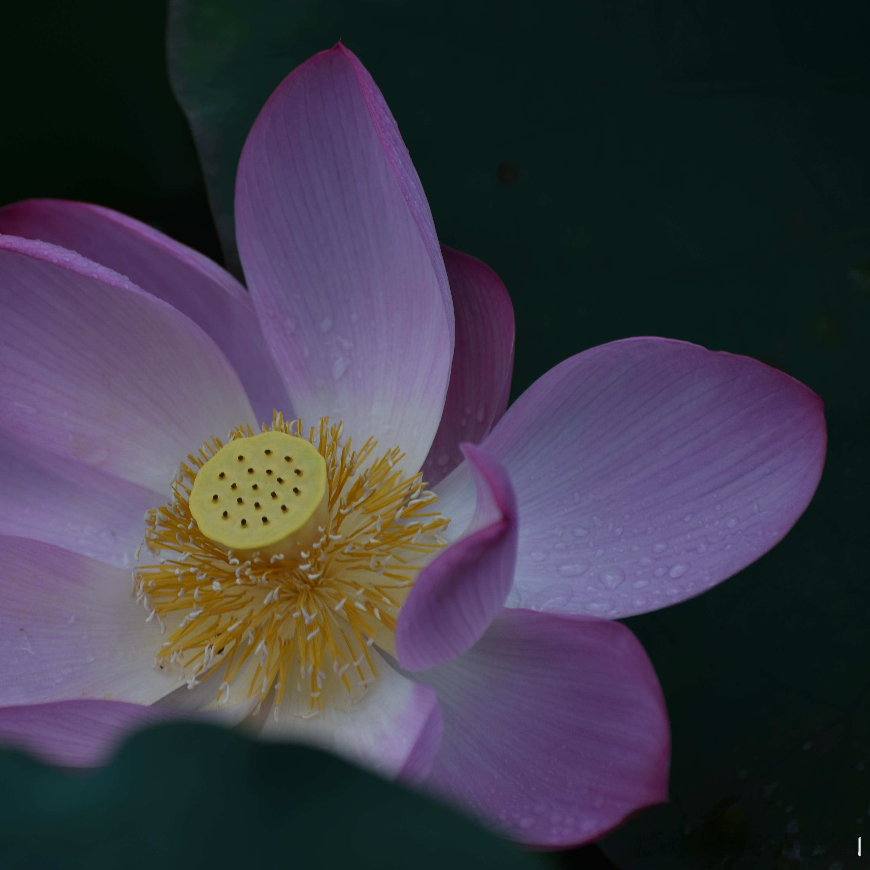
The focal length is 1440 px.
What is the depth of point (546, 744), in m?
0.24
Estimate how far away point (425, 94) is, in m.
0.31
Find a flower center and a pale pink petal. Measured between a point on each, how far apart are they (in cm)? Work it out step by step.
Flower center: at (284, 563), depth ≈ 28.3 cm
Pale pink petal: at (344, 259), depth ≈ 29.2 cm
Gap across the image ≈ 6.2 cm
Depth gap = 29.2 - 28.3 = 0.9 cm
Straight-line distance = √(gap across the image² + depth gap²) = √(6.2² + 0.9²) = 6.3 cm
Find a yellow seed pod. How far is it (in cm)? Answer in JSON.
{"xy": [262, 494], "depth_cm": 27.9}
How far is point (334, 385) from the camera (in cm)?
30.2
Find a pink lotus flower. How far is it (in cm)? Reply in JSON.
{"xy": [276, 507], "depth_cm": 27.9}
